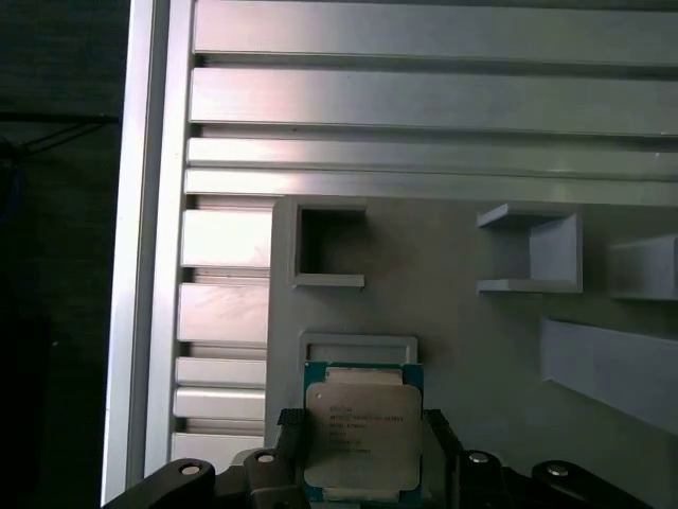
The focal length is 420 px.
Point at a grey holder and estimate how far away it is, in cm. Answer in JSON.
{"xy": [535, 239], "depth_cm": 21.2}
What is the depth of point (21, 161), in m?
1.104
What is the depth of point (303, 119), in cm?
23.0
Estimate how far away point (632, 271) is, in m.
0.202
